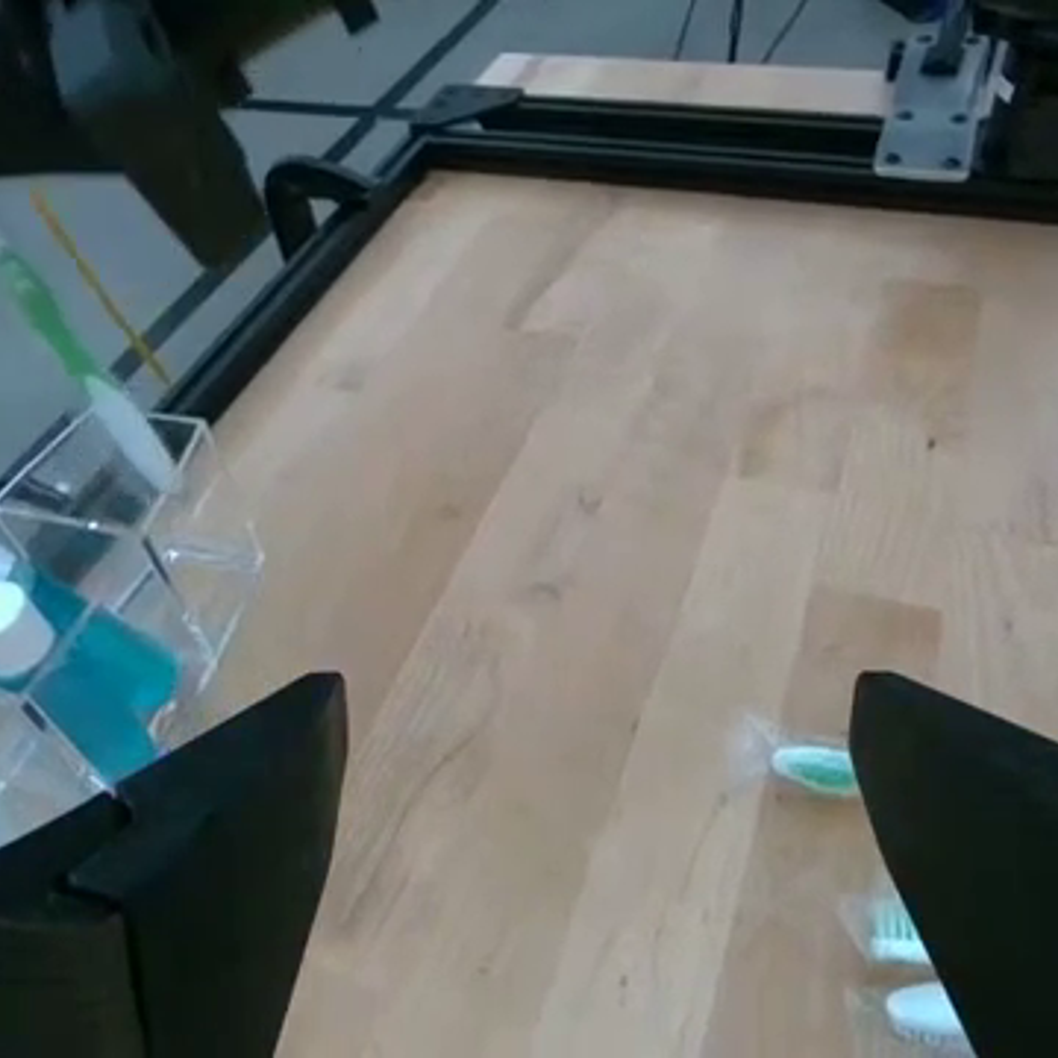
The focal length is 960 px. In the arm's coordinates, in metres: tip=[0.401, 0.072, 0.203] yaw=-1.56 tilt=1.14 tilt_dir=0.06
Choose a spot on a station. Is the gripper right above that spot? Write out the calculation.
Station: pixel (63, 630)
Spot straight below the gripper: below the image
Offset right in the image ~ -0.168 m
Offset up in the image ~ 0.131 m
Image right, in the arm's axes = (cos(yaw), sin(yaw)) = (cos(-1.56), sin(-1.56)) = (0.011, -1.000)
Image up, in the arm's axes = (-sin(yaw), cos(yaw)) = (1.000, 0.011)
Move = offset right * image right + offset up * image up = -0.168 * (0.011, -1.000) + 0.131 * (1.000, 0.011) = (0.129, 0.169) m
Goal = tip + move = (0.401, 0.072) + (0.129, 0.169) = (0.530, 0.241) m
Length of the move = sqrt(0.129**2 + 0.169**2) = 0.213 m
Lined up (within 0.02 m)? 0.213 >= 0.02, so no
